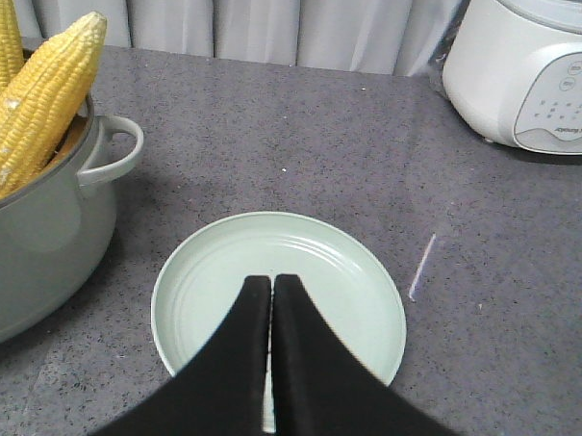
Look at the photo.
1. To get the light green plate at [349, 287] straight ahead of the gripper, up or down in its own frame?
down
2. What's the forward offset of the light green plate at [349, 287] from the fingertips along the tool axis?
0.251 m
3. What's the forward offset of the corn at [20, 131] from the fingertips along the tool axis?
0.220 m
